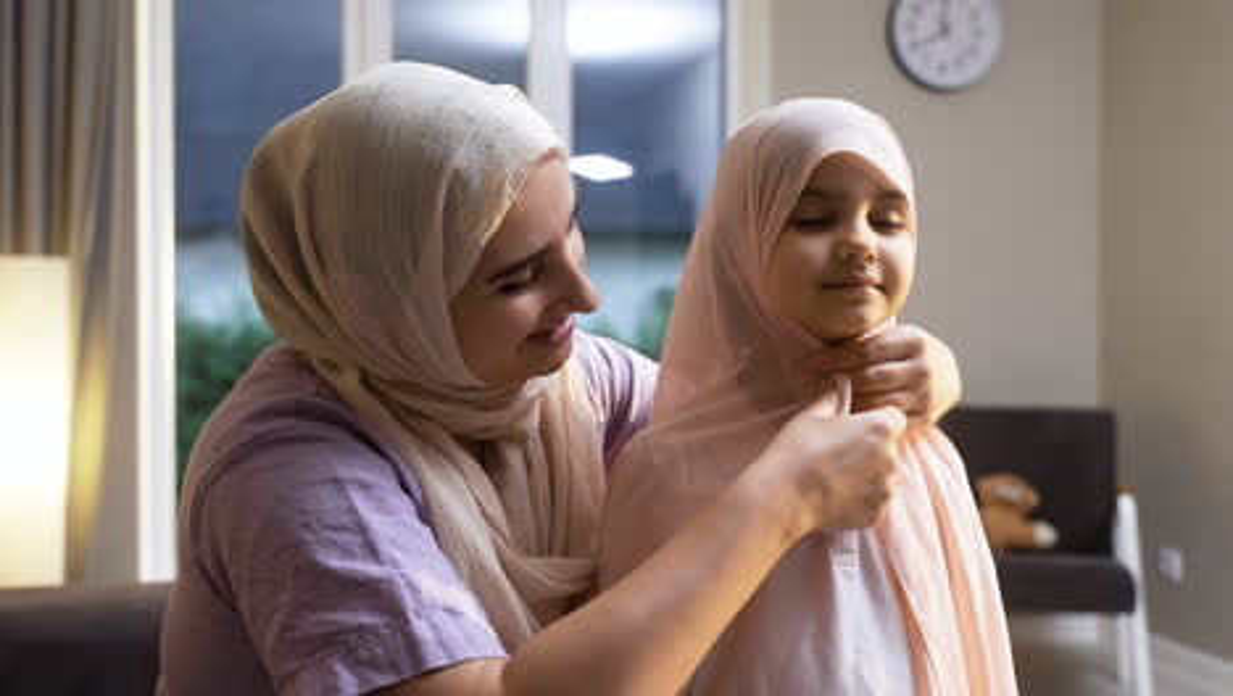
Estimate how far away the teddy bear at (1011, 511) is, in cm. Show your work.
Edge pixels: (984, 528), (1057, 529)
Actual size ≈ 23.8 cm
Apparent size = √((1057 − 984)² + (529 − 528)²) = 73 px
Focal length ≈ 1280 px
Distance from the camera = focal length × actual size / apparent size = 1280 × 23.8 / 73 = 417.3 cm
